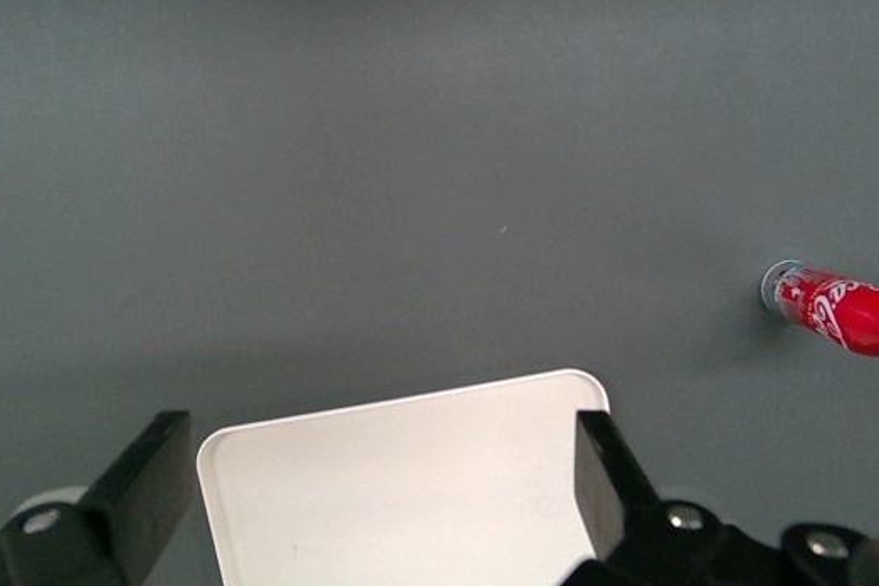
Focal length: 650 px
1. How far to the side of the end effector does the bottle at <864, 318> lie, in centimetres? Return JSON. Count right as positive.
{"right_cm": 32.1}
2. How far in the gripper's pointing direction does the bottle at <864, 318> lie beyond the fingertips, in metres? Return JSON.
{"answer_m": 0.290}
